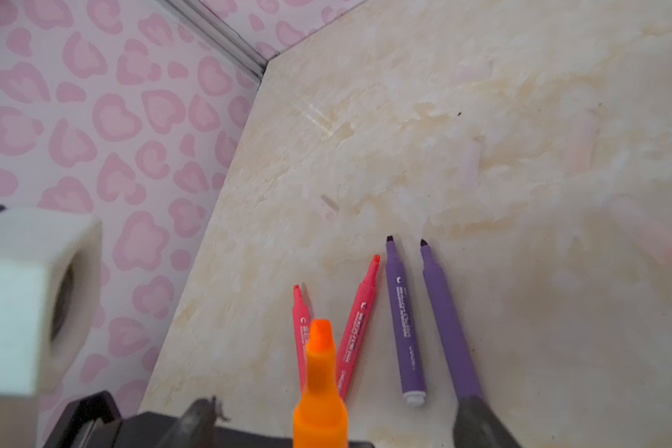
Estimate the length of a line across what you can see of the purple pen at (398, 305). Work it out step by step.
Physical size ≈ 12.1 cm
Edge pixels: (387, 237), (416, 406)
Size in pixels = √((416 - 387)² + (406 - 237)²) = 171 px
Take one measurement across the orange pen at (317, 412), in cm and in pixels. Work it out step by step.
Physical size ≈ 1.4 cm
Edge pixels: (293, 413), (346, 412)
Size in pixels = √((346 - 293)² + (413 - 412)²) = 53 px
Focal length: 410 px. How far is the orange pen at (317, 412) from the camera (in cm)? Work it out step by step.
Depth = focal length · physical size / size in pixels = 410 · 1.4 / 53 = 10.8 cm
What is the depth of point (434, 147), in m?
0.37
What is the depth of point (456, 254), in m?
0.31
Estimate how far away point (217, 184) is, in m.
0.75
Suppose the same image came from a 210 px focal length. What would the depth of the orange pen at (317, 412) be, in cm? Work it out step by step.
Depth = focal length · physical size / size in pixels = 210 · 1.4 / 53 = 5.5 cm
